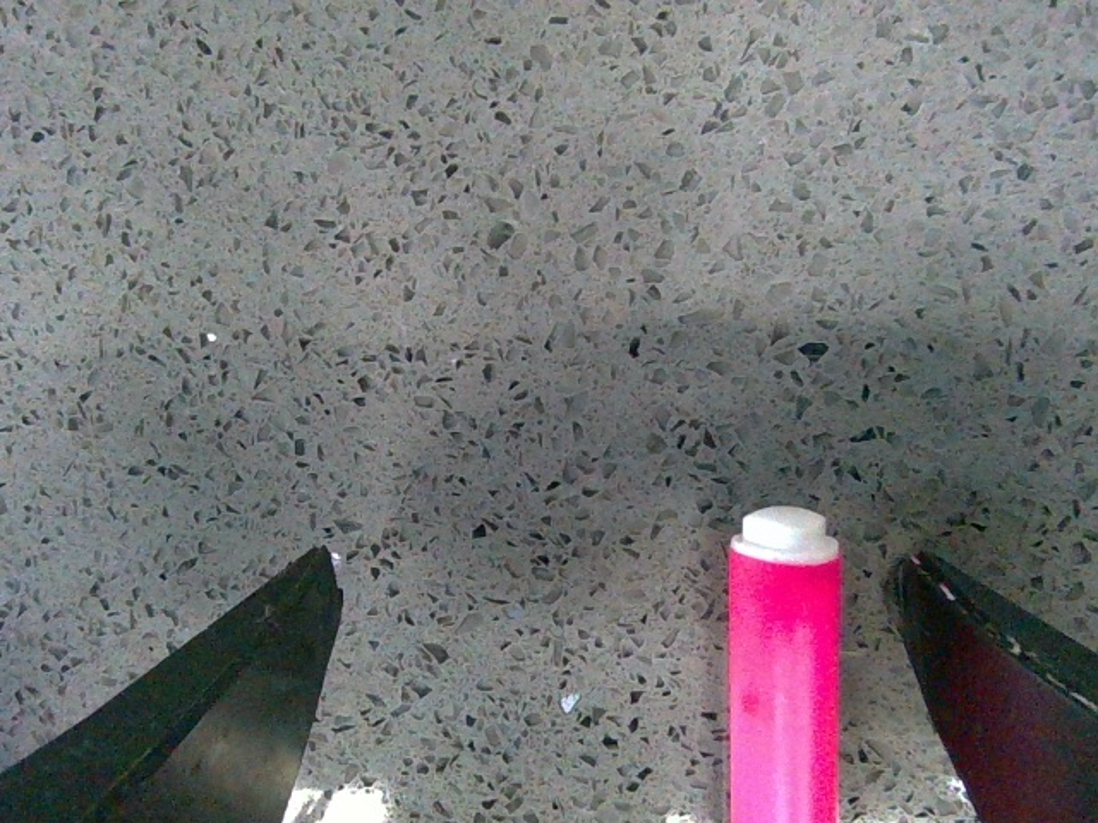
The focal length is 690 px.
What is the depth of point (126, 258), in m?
0.118
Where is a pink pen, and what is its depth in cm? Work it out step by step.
Pixel: (783, 561)
Endpoints: (729, 664), (838, 664)
Span in the image = 838 - 729 = 109 px
Real span ≈ 1.5 cm
Distance = focal length · real span / span in the image = 690 · 1.5 / 109 = 9.5 cm
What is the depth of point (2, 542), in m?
0.126
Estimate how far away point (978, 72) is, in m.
0.095
